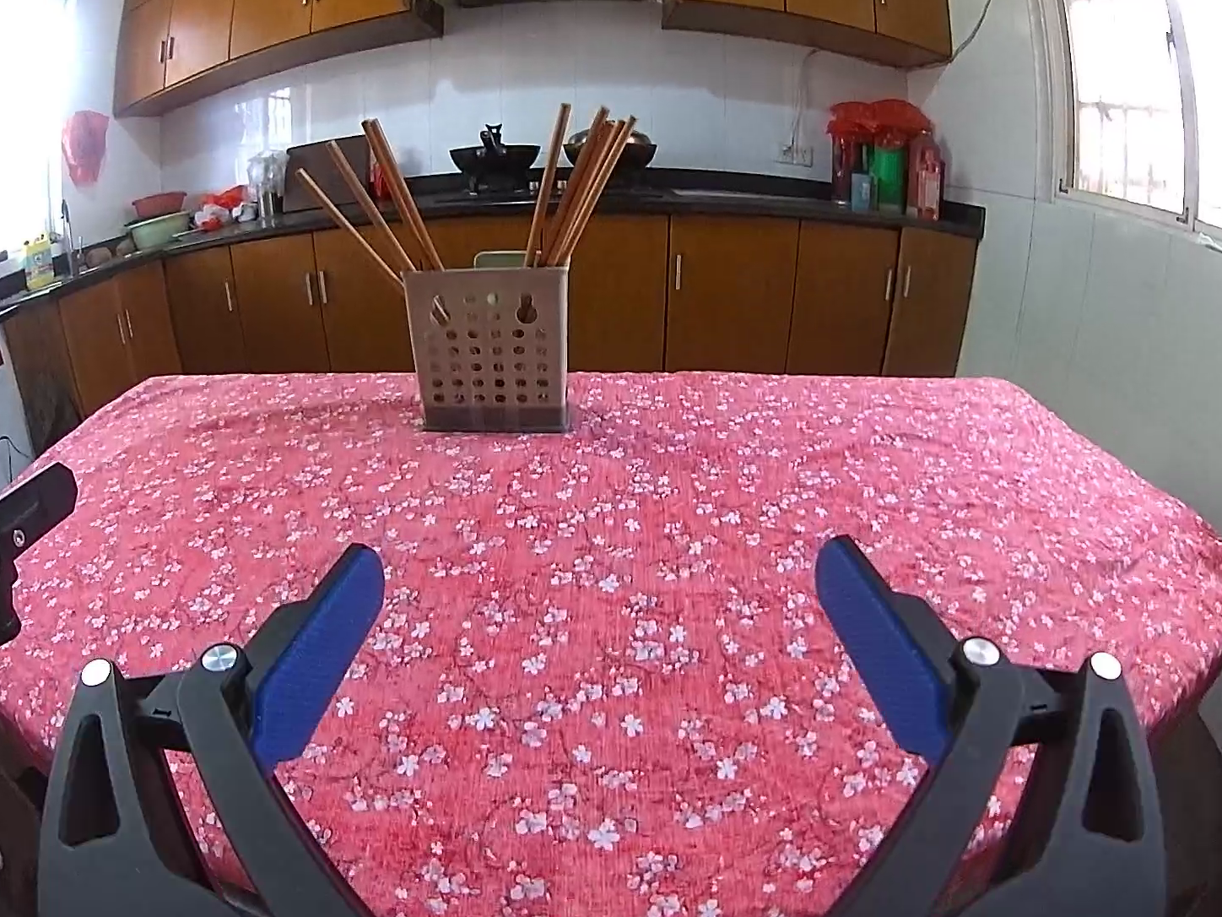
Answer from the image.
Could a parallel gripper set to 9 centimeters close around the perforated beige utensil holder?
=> Nope
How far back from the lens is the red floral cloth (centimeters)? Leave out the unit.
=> 19.8
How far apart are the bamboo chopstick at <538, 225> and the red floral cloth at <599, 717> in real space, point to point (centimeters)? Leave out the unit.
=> 31.3
